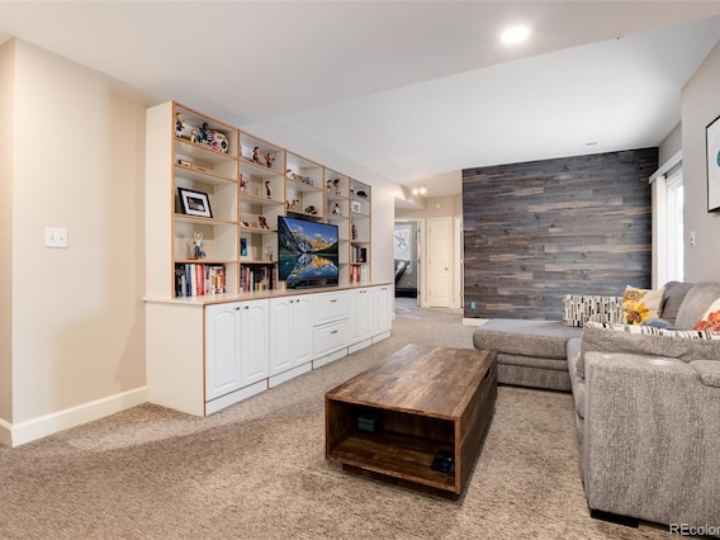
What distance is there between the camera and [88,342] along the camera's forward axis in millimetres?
2454

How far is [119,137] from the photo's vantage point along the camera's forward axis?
8.69 ft

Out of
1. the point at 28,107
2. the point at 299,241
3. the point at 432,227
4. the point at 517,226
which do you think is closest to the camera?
the point at 28,107

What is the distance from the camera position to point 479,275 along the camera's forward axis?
6256mm

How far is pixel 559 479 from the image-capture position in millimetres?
1810

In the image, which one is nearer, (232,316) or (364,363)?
(232,316)

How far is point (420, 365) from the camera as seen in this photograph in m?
2.36

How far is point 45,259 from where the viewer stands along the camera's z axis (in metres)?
2.23

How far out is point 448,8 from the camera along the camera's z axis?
191 centimetres

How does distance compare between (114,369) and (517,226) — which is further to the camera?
(517,226)

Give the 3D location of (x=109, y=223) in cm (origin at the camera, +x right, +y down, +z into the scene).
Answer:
(-172, -32, 258)

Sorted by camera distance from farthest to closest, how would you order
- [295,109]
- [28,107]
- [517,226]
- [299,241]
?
[517,226], [299,241], [295,109], [28,107]

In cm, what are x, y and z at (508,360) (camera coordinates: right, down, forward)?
(120, 73, 316)

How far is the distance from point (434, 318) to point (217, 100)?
5301 mm

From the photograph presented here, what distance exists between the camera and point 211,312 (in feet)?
8.31

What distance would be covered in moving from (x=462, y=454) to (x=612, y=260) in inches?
202

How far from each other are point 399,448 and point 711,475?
114 centimetres

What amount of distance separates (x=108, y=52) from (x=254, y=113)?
1.13 m

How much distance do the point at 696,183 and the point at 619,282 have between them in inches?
110

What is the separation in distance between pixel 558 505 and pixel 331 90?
277 centimetres

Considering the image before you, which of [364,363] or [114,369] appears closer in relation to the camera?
[114,369]

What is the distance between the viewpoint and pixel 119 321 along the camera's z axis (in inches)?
104

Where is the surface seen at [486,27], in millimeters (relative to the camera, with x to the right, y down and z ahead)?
(670, -1296, 2084)
